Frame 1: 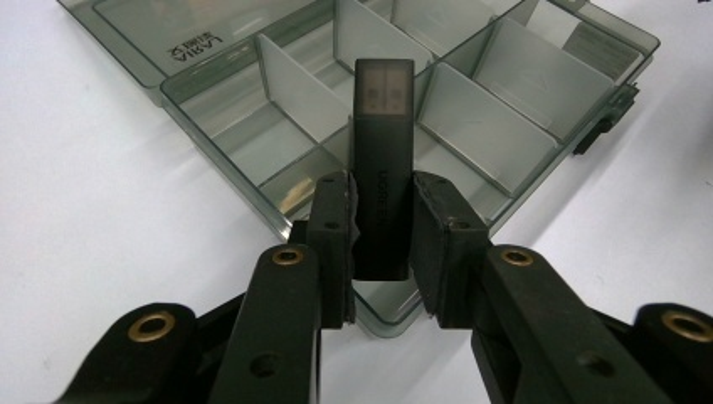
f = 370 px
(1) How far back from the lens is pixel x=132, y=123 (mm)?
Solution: 186
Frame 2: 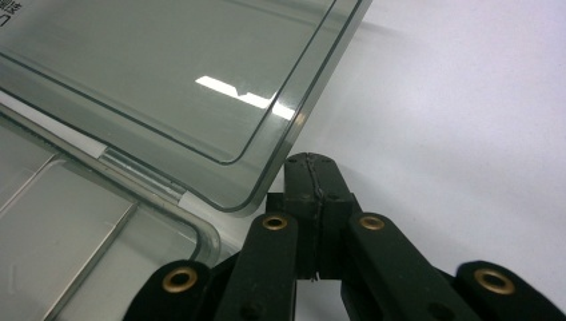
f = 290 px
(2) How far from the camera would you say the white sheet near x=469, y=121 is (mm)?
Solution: 124
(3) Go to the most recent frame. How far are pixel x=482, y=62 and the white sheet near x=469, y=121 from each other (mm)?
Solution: 35
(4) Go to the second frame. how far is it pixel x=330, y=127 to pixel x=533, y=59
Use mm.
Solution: 101
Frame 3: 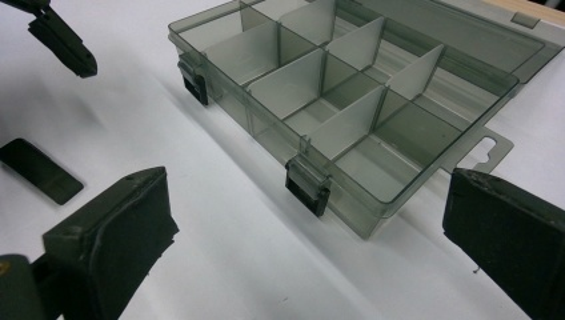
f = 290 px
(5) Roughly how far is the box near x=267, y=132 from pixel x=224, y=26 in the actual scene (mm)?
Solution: 122
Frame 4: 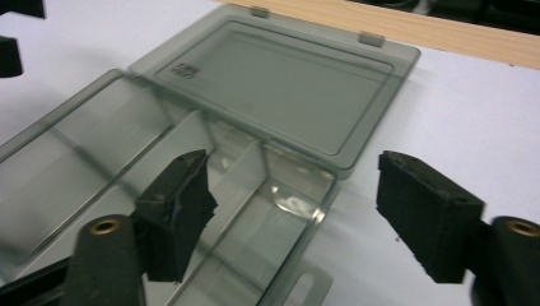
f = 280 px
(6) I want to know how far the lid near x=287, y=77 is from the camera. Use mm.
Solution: 251
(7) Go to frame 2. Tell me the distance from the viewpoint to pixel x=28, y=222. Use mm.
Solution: 119
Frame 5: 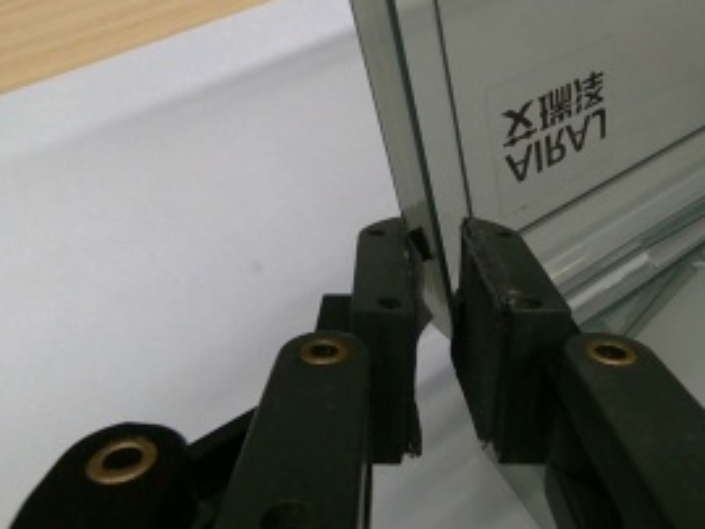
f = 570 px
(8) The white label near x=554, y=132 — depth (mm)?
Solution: 93
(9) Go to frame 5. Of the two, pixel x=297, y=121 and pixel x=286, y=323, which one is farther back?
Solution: pixel x=297, y=121
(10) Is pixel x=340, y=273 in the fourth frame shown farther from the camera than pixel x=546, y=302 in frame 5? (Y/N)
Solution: Y
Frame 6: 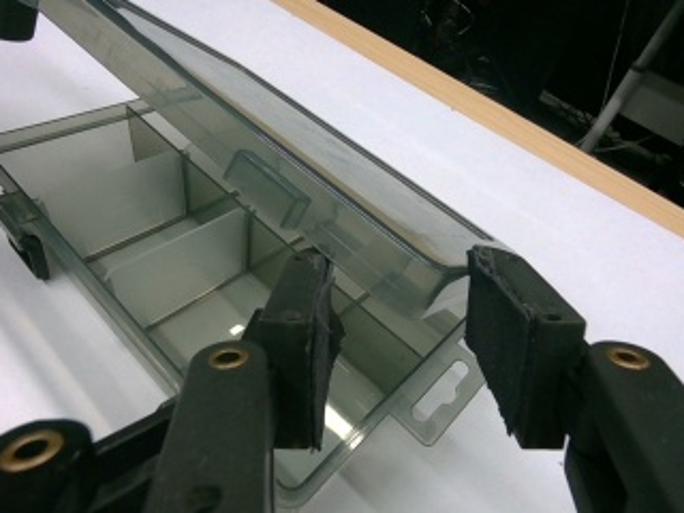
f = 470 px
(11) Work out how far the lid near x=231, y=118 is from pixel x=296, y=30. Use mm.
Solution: 386
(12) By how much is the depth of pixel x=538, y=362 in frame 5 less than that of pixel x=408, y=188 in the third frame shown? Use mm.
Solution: 45
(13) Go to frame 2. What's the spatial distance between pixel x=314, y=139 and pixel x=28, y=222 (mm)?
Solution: 123
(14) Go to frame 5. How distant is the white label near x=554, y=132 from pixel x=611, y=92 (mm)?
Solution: 14
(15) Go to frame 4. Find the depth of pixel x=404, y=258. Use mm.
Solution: 152
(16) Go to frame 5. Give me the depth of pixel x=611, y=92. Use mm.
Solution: 95
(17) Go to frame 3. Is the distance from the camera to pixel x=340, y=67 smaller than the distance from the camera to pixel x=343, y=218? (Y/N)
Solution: N
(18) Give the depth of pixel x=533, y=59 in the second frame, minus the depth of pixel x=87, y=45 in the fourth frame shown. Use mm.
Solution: -191
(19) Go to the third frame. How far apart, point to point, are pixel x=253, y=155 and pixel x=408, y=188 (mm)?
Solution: 98
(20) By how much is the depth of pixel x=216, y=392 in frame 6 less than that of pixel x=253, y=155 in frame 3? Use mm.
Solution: 127
